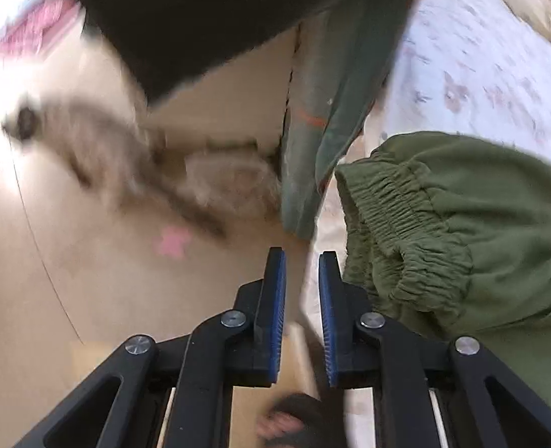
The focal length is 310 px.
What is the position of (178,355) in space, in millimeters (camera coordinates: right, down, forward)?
(-26, 35, 75)

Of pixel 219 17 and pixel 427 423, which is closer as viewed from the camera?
pixel 427 423

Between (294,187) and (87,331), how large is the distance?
1.743 feet

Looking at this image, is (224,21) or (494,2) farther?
(494,2)

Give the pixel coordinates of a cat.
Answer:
[106, 139]

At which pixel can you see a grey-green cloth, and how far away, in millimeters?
(338, 73), 286 millimeters

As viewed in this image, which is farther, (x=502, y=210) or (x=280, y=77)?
(x=280, y=77)

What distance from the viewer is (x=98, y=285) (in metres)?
0.604

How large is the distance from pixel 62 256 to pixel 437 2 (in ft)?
3.422

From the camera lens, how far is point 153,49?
0.976ft

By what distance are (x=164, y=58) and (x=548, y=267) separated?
386mm

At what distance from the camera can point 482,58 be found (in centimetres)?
36.1

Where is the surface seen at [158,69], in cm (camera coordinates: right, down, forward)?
(-14.3, -17.7, 31.7)

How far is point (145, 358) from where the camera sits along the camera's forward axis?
6.8cm

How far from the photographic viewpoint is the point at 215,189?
0.663m

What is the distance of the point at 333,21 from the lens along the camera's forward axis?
0.243 metres

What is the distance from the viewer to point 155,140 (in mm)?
723

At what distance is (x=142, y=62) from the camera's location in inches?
12.54
